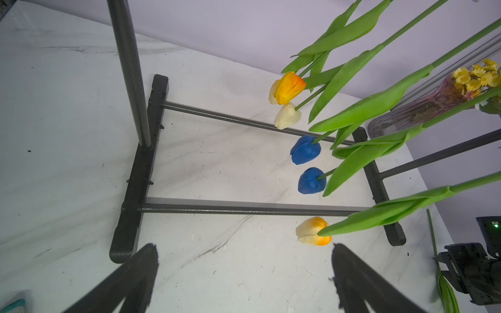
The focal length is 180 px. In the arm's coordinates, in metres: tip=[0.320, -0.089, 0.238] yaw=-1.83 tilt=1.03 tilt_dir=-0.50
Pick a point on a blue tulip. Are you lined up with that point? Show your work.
Blue tulip: pixel (308, 186)
Where the gripper would land if lowered vertically: (195, 258)
Offset right in the picture ≈ 0.130 m
Offset up in the picture ≈ 0.082 m
Picture right, in the arm's axes = (cos(yaw), sin(yaw)) = (cos(-1.83), sin(-1.83)) = (-0.256, -0.967)
Picture up, in the arm's axes = (-sin(yaw), cos(yaw)) = (0.967, -0.256)
Move = offset right · picture right + offset up · picture up = 0.130 · (-0.256, -0.967) + 0.082 · (0.967, -0.256) = (0.046, -0.147) m
New position = tip + move = (0.320, -0.089) + (0.046, -0.147) = (0.366, -0.236) m
Distance to move = √(0.046² + (-0.147)²) = 0.154 m
Lined up (within 0.02 m)? 0.154 ≥ 0.02, so no
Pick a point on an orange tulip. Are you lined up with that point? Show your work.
Orange tulip: pixel (287, 87)
Where the gripper would land if lowered vertically: (195, 258)
Offset right in the picture ≈ 0.075 m
Offset up in the picture ≈ 0.189 m
Picture right, in the arm's axes = (cos(yaw), sin(yaw)) = (cos(-1.83), sin(-1.83)) = (-0.256, -0.967)
Picture up, in the arm's axes = (-sin(yaw), cos(yaw)) = (0.967, -0.256)
Move = offset right · picture right + offset up · picture up = 0.075 · (-0.256, -0.967) + 0.189 · (0.967, -0.256) = (0.164, -0.121) m
New position = tip + move = (0.320, -0.089) + (0.164, -0.121) = (0.484, -0.210) m
Distance to move = √(0.164² + (-0.121)²) = 0.204 m
Lined up (within 0.02 m)? 0.204 ≥ 0.02, so no
